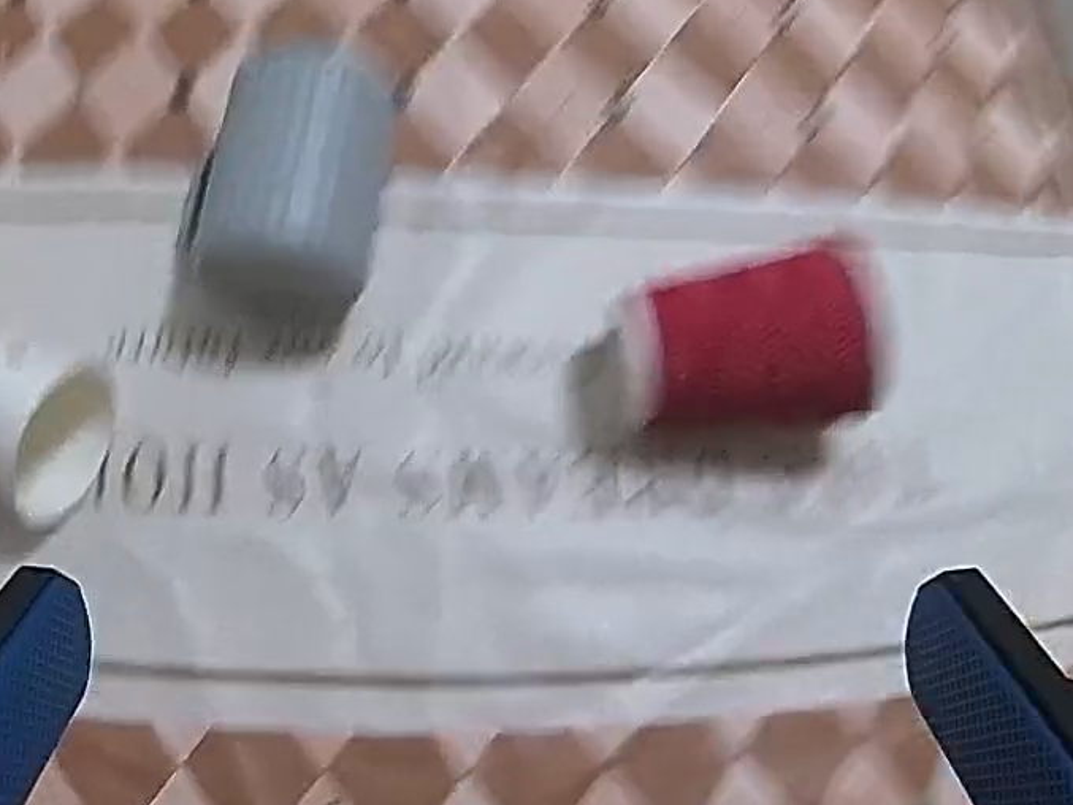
Query: Would pushing the grey mug to the left, as seen from the camera, move it toward the white paper cup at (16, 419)?
Result: yes
Query: Suppose this photo were printed on window glass so it reads correctly from indoors. Seen from indoors, is the white paper cup to the right or left of the grey mug?
Result: left
Query: If the picture were mirrored top-to-bottom, would the grey mug then sit nearer the top edge than the white paper cup?
Result: no
